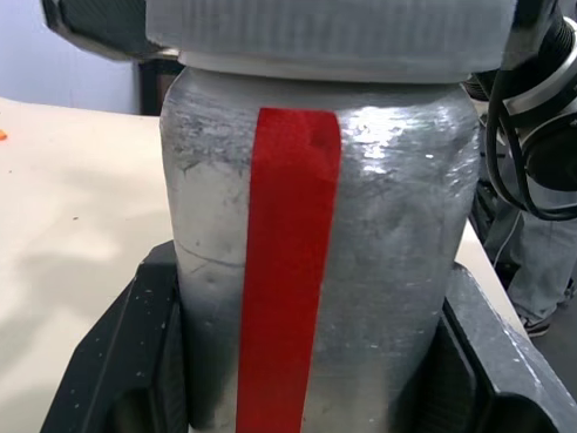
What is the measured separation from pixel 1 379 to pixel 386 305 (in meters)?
0.292

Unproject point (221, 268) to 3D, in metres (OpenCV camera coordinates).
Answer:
(-0.009, 0.007, 0.060)

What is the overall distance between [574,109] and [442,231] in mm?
239

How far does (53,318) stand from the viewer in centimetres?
31.7

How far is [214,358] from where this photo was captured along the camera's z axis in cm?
6.6

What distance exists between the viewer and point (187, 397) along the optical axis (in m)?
0.074

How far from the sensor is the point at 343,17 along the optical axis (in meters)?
0.054

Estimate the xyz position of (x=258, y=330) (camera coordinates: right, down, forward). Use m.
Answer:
(-0.004, 0.015, 0.061)

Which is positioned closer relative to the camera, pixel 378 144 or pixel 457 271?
pixel 378 144

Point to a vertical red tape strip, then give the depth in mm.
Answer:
(285, 303), 59 mm

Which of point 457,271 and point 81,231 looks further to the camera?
point 81,231

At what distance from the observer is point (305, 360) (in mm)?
62

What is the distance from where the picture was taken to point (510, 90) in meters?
0.257

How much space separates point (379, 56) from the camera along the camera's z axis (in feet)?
0.180

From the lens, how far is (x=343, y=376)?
0.064 m

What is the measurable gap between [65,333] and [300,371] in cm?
29.5
